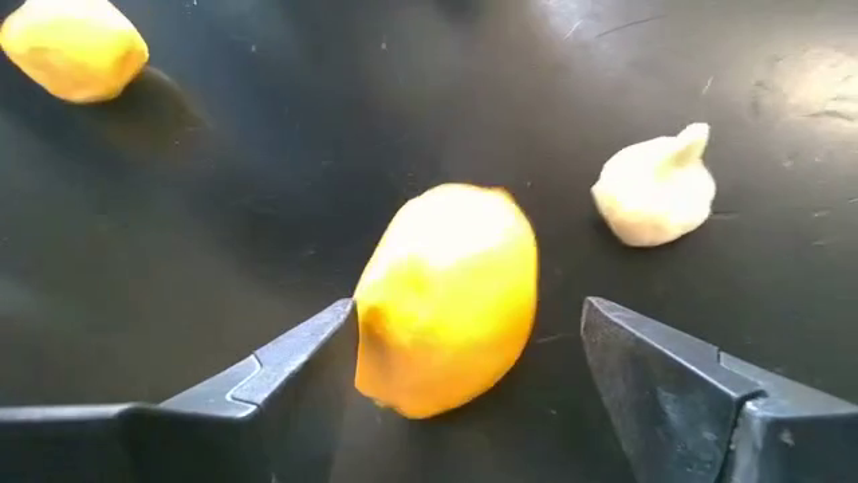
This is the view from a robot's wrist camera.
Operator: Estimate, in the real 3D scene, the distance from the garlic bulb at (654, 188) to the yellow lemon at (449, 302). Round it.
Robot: 7 cm
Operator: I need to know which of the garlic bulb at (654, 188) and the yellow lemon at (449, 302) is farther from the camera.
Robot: The garlic bulb
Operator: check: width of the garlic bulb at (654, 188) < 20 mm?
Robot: No
